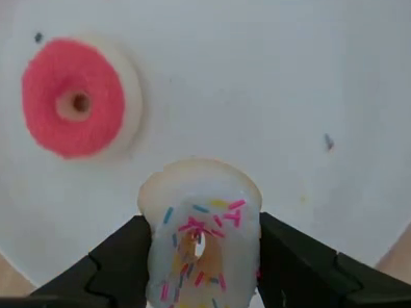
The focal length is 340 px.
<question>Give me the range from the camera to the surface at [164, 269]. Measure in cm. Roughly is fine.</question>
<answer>9</answer>
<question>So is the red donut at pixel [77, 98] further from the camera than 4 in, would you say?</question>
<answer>Yes</answer>
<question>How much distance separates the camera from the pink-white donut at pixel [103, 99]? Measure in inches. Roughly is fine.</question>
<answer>5</answer>
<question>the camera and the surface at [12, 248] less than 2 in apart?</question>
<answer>No</answer>
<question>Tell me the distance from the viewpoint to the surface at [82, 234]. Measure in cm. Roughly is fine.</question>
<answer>14</answer>
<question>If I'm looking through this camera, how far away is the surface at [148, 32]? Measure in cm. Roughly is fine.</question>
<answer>14</answer>
